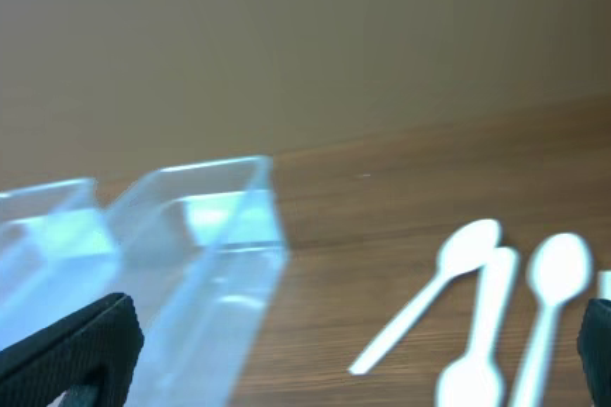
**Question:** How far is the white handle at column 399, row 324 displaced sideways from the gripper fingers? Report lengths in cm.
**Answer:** right by 2.8

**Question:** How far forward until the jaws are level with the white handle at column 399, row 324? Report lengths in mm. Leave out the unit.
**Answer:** 178

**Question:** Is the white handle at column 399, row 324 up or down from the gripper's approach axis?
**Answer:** down

